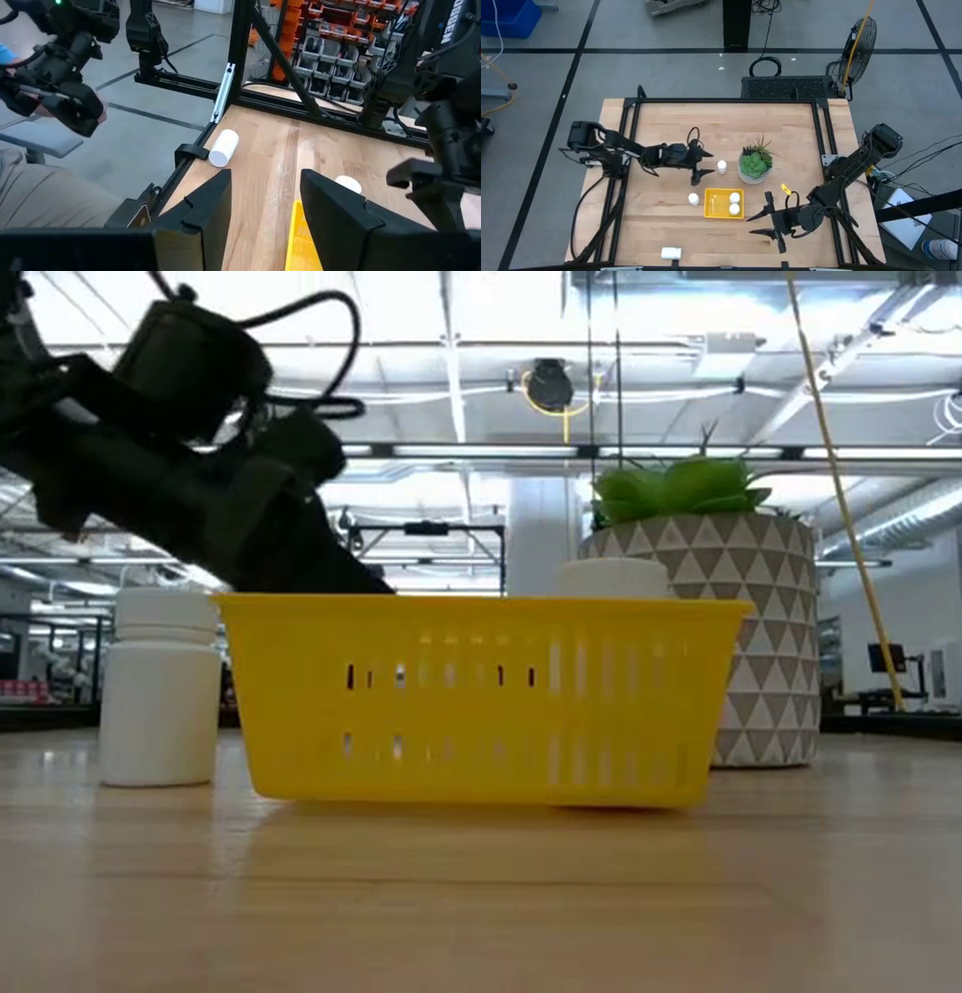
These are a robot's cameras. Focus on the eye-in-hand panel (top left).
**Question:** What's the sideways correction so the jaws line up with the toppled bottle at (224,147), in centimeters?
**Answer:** 4.1 cm left

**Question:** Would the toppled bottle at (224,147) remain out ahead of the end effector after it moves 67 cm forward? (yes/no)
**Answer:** No

